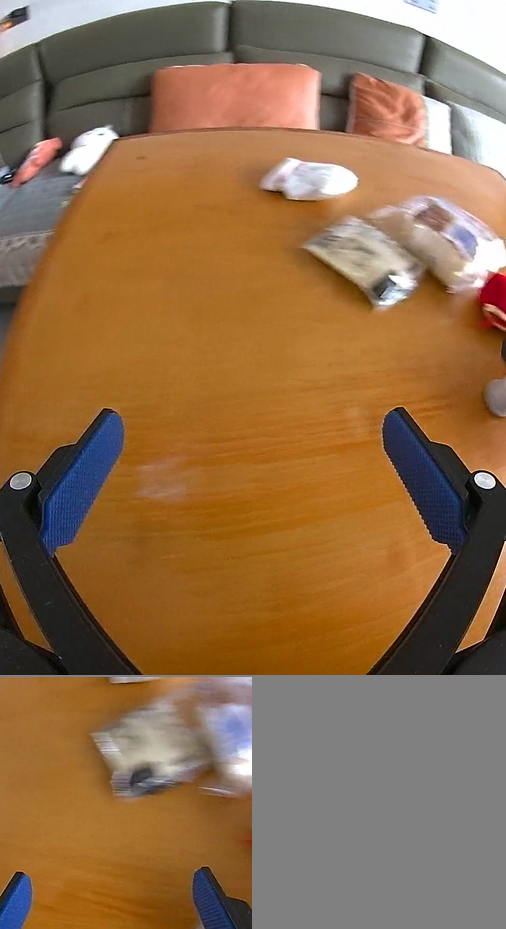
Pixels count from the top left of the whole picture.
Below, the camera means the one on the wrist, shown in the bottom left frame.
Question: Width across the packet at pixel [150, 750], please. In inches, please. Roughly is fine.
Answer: About 3 inches.

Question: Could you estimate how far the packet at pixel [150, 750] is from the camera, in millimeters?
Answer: About 227 millimeters.

